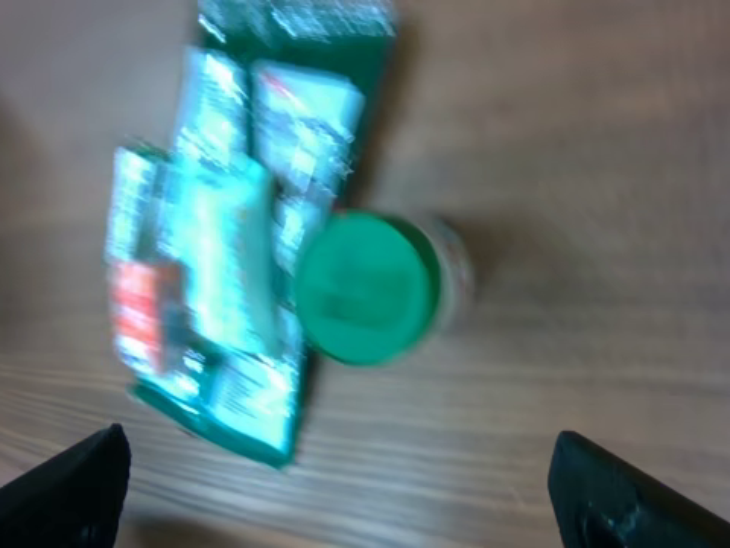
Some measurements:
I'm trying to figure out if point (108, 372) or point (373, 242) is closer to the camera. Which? point (373, 242)
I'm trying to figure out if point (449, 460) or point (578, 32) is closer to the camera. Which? point (578, 32)
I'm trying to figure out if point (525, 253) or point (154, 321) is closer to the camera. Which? point (525, 253)
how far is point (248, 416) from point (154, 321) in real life ~90 mm
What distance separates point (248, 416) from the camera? ~330 mm
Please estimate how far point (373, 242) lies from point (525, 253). ~97 mm
